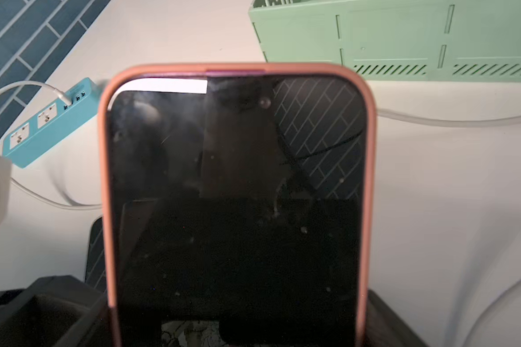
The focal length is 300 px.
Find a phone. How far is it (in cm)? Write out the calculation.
Position in the image: (208, 325)
Opposite edges: (104, 226), (369, 226)
Size in the image = 369 - 104 = 265 px
Actual size ≈ 7.3 cm
Distance from the camera = focal length · actual size / size in the image = 300 · 7.3 / 265 = 8.3 cm
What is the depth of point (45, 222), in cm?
37.3
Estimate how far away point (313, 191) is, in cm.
8.2
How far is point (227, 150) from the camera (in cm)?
8.1
